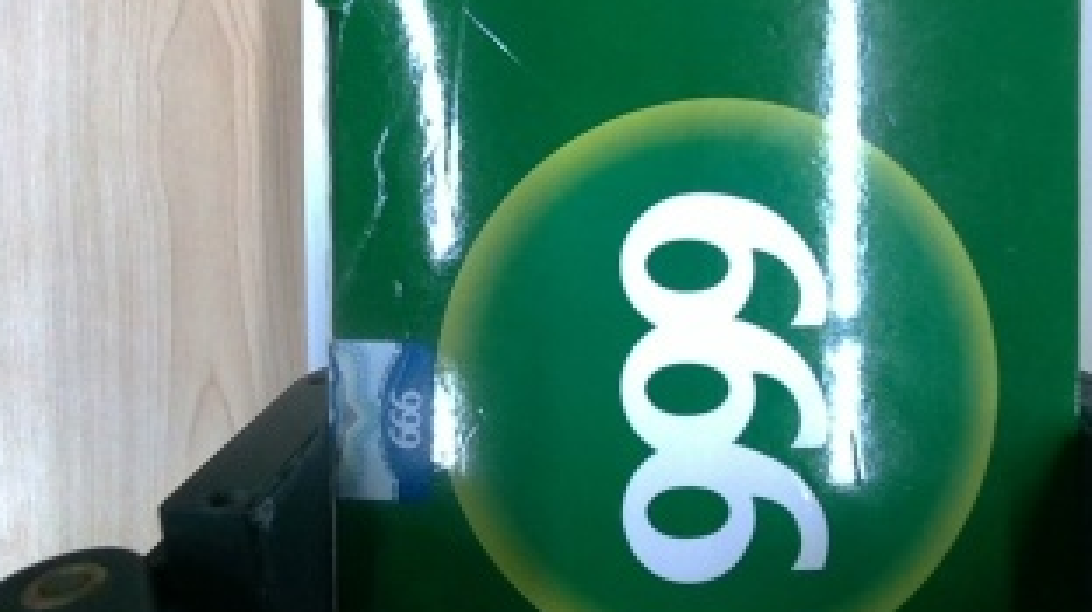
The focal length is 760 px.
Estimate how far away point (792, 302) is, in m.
0.08
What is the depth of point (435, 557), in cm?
7.7
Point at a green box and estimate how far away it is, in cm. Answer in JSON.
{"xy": [705, 155], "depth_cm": 7.6}
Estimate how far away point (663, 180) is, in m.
0.08
